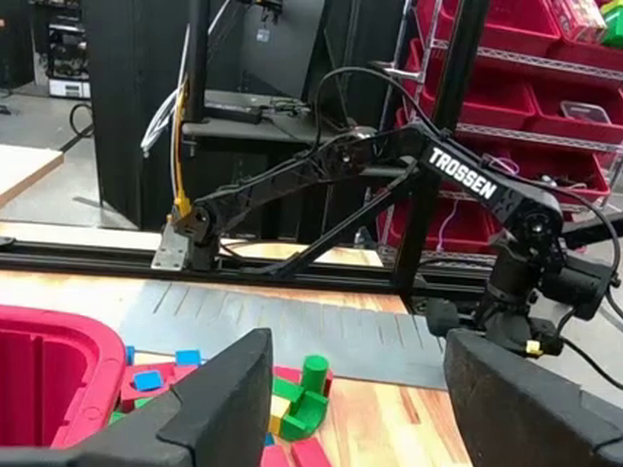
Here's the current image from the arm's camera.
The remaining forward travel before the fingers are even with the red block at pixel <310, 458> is 31 centimeters.
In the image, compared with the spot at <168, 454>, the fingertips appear higher.
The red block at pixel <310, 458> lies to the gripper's left.
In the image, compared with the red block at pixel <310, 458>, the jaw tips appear higher.
